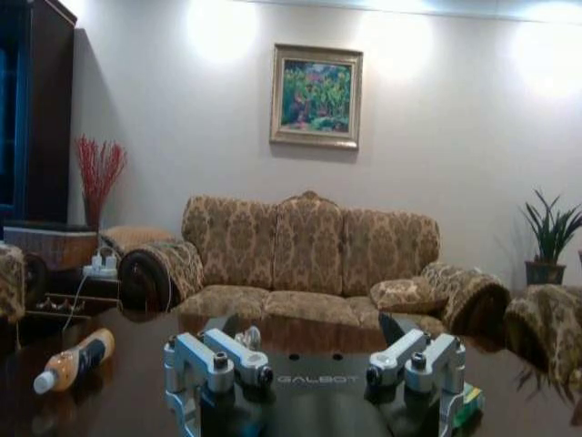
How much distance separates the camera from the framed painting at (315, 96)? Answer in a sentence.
The camera is separated from the framed painting at (315, 96) by 263.5 centimeters.
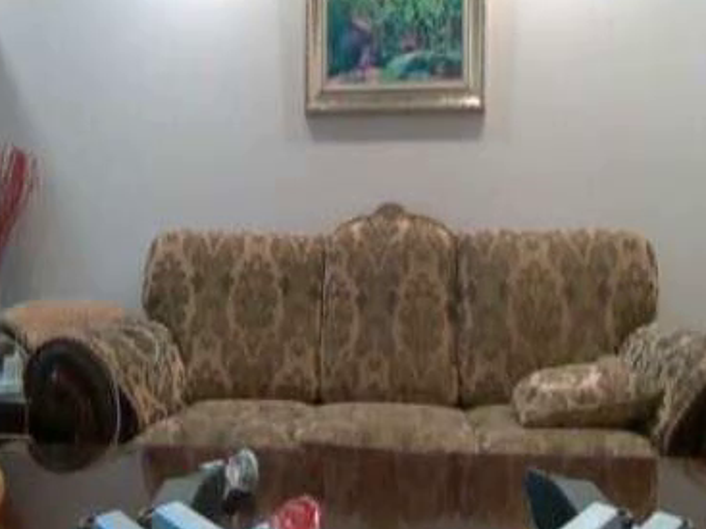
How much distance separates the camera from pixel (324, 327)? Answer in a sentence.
The camera is separated from pixel (324, 327) by 247.6 centimeters.
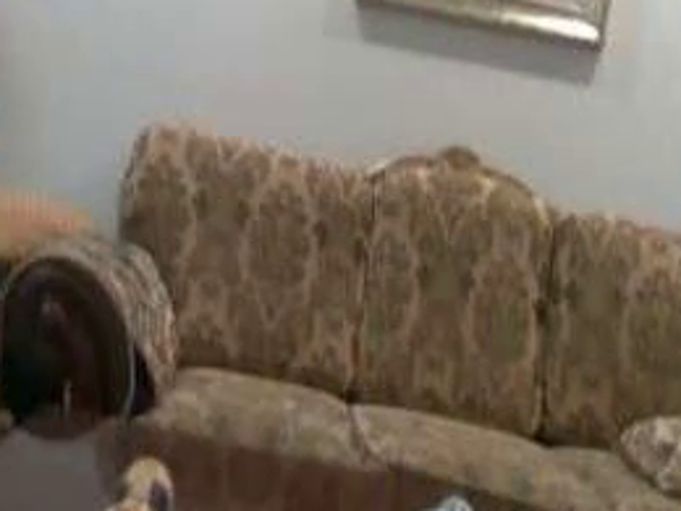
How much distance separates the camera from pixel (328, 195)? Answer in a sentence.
The camera is separated from pixel (328, 195) by 256.8 centimeters.
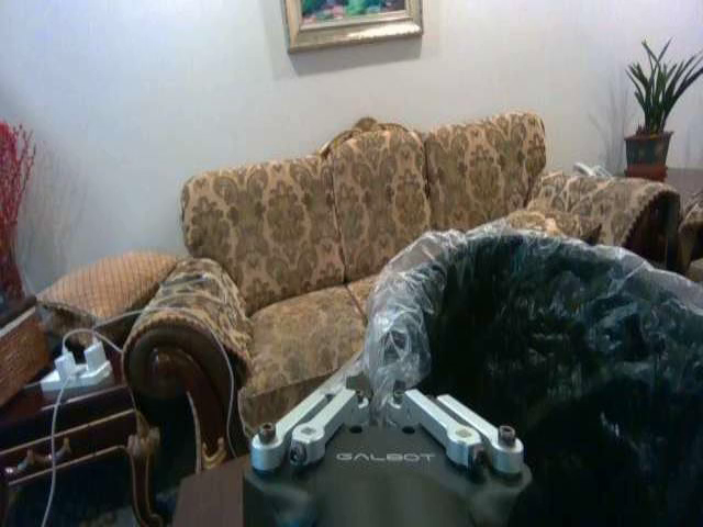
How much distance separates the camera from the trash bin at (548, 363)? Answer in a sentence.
The camera is separated from the trash bin at (548, 363) by 26.8 centimeters.
